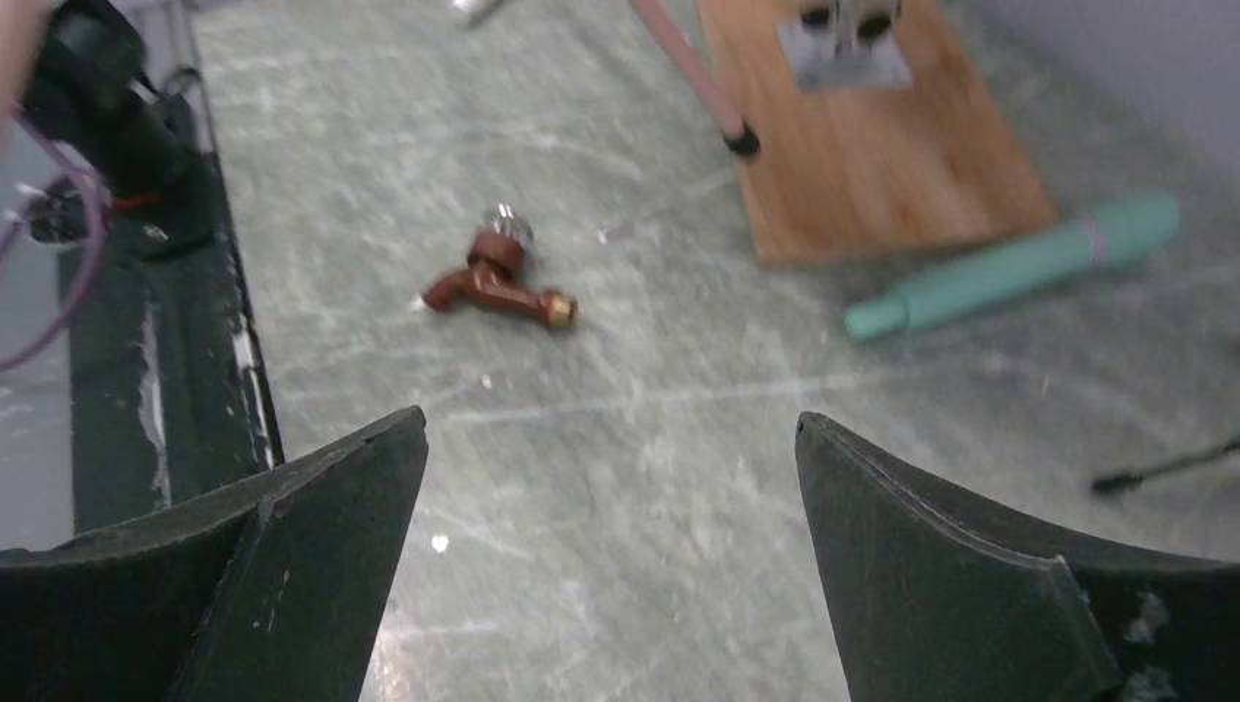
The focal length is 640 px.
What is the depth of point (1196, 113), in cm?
49.4
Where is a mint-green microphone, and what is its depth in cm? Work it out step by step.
Position in the image: (1125, 227)
Opposite edges: (845, 320), (1179, 214)
Size in pixels = √((1179 - 845)² + (320 - 214)²) = 350 px
Physical size ≈ 23.8 cm
Depth = focal length · physical size / size in pixels = 640 · 23.8 / 350 = 43.5 cm
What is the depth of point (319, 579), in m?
0.10
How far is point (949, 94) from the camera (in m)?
0.53
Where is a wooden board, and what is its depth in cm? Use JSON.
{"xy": [889, 171], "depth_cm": 48.5}
